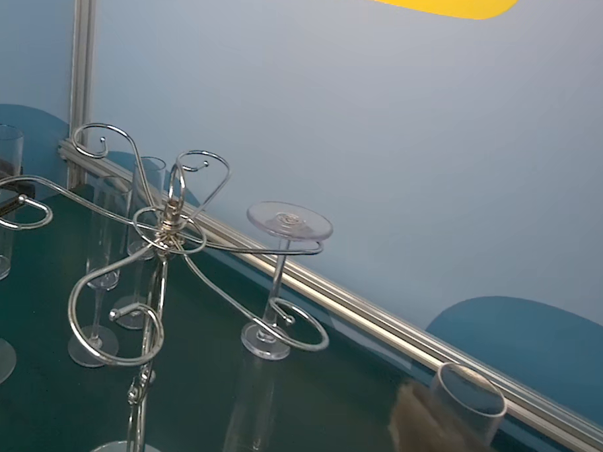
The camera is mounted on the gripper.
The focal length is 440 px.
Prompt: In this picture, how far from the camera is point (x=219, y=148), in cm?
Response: 81.0 centimetres.

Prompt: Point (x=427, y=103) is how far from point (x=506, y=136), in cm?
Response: It comes to 9.7 centimetres.

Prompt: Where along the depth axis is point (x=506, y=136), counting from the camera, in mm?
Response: Point (x=506, y=136) sits about 630 millimetres away.

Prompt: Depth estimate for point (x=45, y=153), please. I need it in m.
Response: 0.894 metres from the camera.

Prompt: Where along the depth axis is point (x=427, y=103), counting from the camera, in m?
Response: The camera is 0.649 metres from point (x=427, y=103).

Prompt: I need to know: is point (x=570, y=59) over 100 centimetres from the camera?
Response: no

